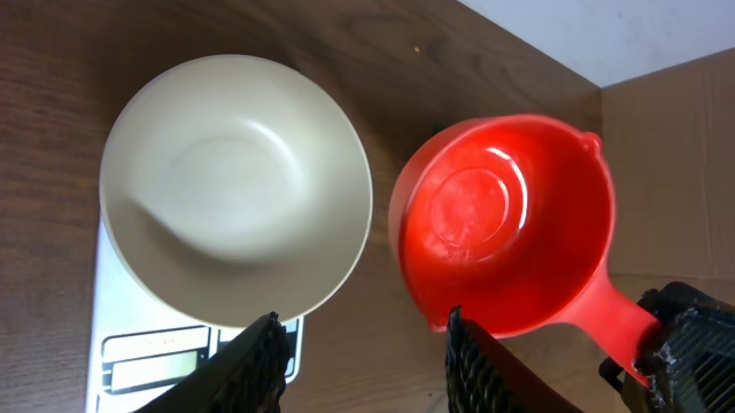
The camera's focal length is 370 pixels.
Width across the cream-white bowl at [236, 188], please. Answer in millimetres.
166 millimetres
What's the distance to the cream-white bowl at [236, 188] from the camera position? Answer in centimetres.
28.2 centimetres
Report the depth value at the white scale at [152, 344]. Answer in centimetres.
25.8 centimetres
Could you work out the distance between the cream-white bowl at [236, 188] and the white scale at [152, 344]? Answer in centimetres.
12.4 centimetres
